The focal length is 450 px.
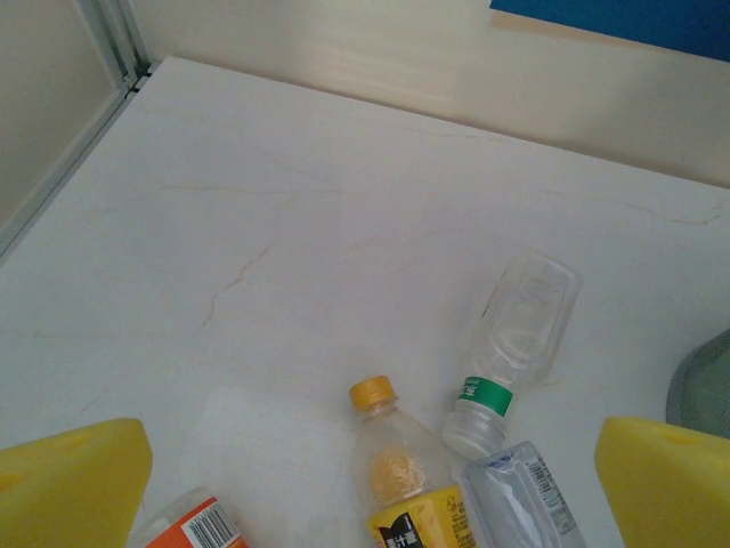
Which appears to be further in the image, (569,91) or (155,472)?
(569,91)

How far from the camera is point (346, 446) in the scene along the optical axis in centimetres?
32.6

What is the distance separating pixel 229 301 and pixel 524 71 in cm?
36.2

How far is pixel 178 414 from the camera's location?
32.6cm

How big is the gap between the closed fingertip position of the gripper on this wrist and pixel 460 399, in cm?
24.2

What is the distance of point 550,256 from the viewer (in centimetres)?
42.9

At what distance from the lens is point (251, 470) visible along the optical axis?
31.2 cm

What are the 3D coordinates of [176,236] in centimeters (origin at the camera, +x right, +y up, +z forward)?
(-17.0, 3.3, 40.2)

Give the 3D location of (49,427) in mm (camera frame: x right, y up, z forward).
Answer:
(-223, -109, 313)

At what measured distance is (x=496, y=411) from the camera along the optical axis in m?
0.305

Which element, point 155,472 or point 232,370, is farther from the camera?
point 232,370

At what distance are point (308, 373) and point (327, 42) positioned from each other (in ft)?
1.131

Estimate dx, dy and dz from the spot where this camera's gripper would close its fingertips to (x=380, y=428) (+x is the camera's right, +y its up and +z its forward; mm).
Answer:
(8, -67, 202)

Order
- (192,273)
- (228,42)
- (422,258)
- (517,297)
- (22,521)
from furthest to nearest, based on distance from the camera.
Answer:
(228,42)
(422,258)
(192,273)
(517,297)
(22,521)

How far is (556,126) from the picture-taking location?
0.492 m

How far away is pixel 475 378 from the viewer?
32.1 cm

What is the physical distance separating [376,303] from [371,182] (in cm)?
13.6

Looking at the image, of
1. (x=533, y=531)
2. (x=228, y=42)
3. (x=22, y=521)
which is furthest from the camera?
(x=228, y=42)

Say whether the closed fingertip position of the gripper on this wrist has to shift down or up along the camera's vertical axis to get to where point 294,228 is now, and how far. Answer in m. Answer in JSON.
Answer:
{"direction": "up", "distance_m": 0.076}

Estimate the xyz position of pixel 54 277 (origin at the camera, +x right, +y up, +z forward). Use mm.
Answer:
(-260, -4, 370)

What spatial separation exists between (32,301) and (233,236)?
16.6 cm

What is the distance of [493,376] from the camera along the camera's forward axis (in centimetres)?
31.8

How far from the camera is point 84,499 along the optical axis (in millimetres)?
75

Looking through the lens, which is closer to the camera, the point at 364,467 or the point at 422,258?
the point at 364,467

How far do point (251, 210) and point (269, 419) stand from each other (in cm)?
19.5

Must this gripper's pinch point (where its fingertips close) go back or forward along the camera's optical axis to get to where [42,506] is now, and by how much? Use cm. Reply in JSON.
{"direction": "back", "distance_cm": 2.8}

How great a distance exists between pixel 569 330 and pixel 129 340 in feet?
1.202
